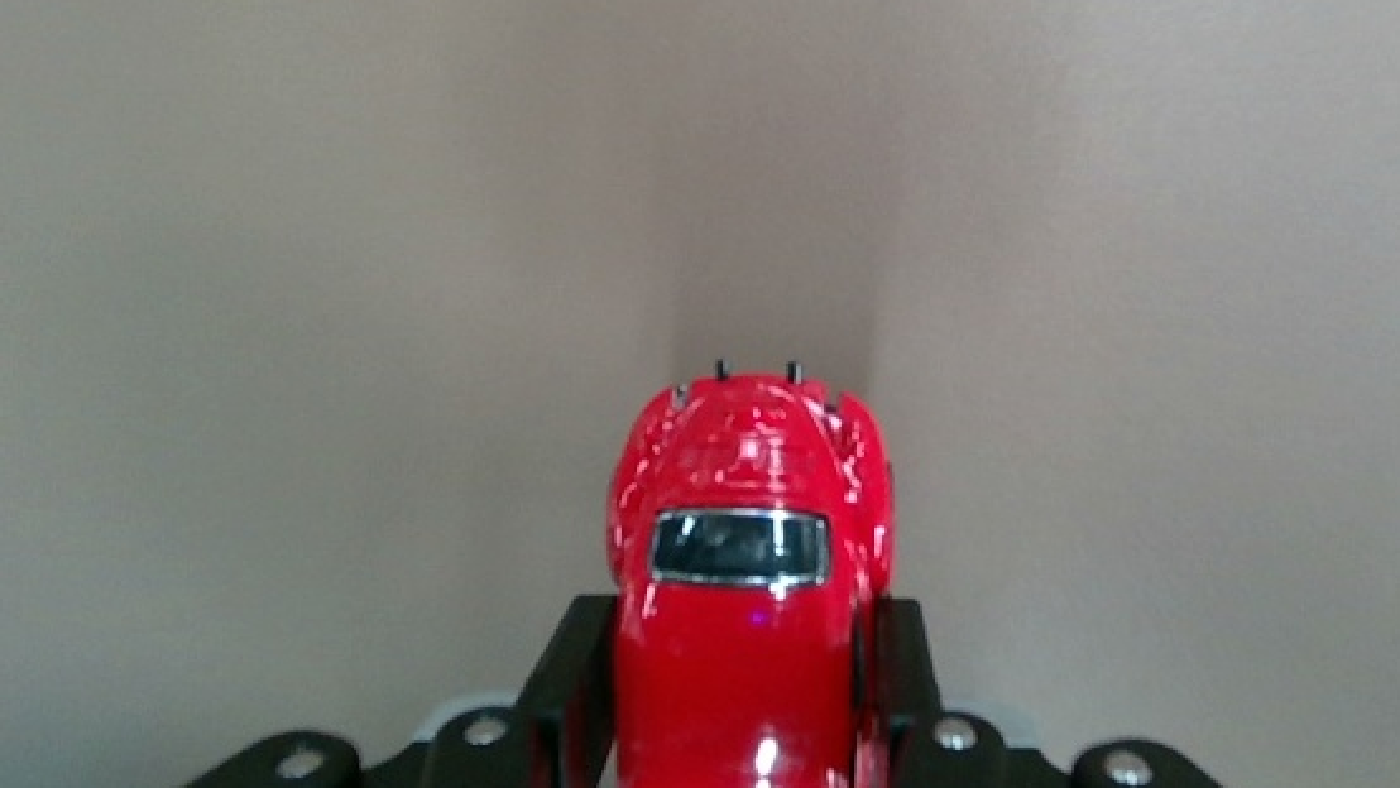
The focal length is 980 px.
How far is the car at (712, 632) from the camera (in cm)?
14.4
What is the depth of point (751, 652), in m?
0.138
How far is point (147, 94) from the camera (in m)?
0.197
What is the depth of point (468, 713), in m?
0.121
